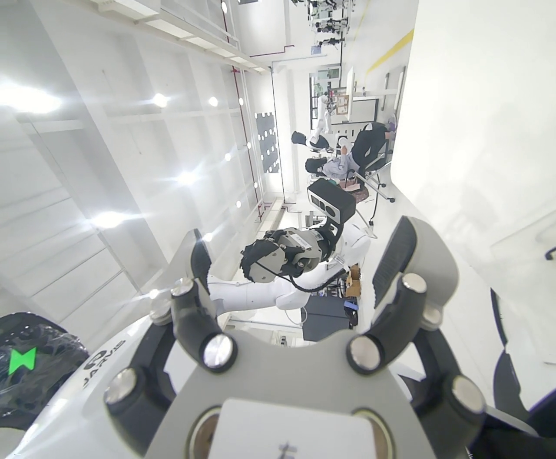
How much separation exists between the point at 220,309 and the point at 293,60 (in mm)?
7146

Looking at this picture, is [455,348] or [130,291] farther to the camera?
[130,291]

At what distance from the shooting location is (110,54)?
10.411ft

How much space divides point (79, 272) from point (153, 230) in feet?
3.737

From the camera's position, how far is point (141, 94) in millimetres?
3618

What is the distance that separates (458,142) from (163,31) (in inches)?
231.47

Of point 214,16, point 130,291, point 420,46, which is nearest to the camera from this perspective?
point 420,46

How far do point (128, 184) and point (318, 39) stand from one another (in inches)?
233.60

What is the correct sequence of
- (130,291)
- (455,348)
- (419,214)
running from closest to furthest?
1. (455,348)
2. (419,214)
3. (130,291)

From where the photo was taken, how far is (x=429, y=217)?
0.366 meters

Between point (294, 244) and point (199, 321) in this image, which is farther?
point (294, 244)

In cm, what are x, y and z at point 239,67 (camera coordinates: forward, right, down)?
(592.7, -170.2, -452.1)

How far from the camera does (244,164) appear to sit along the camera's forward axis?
644.0cm

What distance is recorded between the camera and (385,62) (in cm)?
288.6

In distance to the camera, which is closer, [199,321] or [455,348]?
[199,321]

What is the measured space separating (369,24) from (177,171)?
15.948 ft

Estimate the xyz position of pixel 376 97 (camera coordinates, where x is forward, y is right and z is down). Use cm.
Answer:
(315.6, 133.5, -192.1)

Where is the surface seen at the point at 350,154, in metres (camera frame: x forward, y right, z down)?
(2.440, 0.708, -0.755)

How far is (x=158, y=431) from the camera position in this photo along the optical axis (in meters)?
0.044

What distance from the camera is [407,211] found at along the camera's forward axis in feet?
6.908

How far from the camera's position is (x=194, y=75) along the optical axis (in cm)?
461.3

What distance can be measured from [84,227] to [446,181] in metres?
4.567

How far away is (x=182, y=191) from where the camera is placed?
14.398 ft
